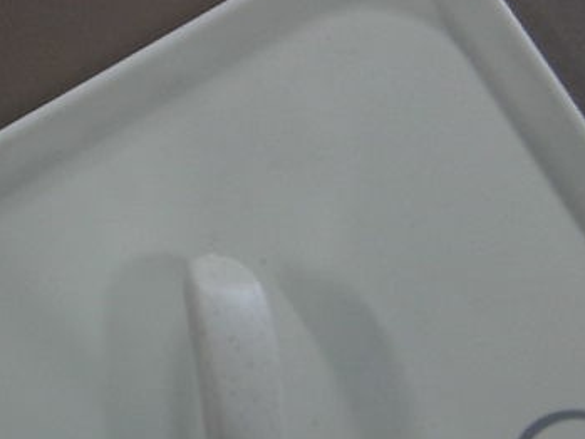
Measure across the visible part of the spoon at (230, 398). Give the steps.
Real size ≈ 1.6 cm
Edge pixels: (202, 402), (282, 392)
Apparent size = √((282 − 202)² + (402 − 392)²) = 81 px
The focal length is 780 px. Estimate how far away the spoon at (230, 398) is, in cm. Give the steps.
Distance from the camera = focal length × real size / apparent size = 780 × 1.6 / 81 = 15.4 cm
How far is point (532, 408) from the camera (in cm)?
18.1
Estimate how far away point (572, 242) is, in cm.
18.7
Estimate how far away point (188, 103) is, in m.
0.191
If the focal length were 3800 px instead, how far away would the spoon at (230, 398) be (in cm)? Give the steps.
Distance from the camera = focal length × real size / apparent size = 3800 × 1.6 / 81 = 75.1 cm
